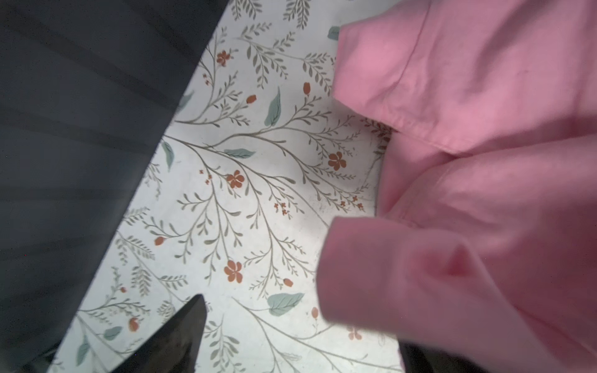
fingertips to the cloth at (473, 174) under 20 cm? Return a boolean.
True
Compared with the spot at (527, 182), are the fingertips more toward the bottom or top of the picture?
Bottom
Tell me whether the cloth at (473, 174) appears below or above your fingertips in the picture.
Above
